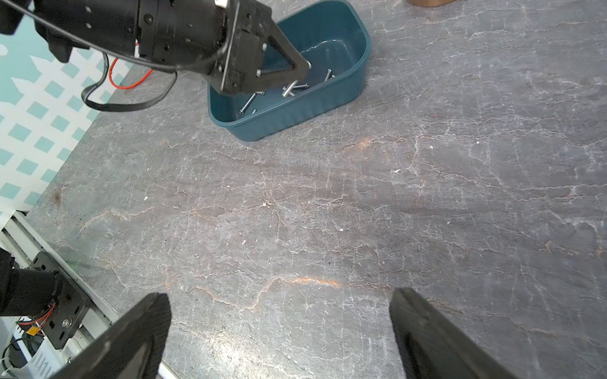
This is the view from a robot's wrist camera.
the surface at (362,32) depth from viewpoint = 32.3 centimeters
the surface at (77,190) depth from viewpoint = 48.4 centimeters
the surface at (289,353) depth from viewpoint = 27.0 centimeters
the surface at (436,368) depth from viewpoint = 8.1 centimeters
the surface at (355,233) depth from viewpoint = 29.6 centimeters
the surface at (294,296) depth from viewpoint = 28.9 centimeters
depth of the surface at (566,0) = 32.7 centimeters
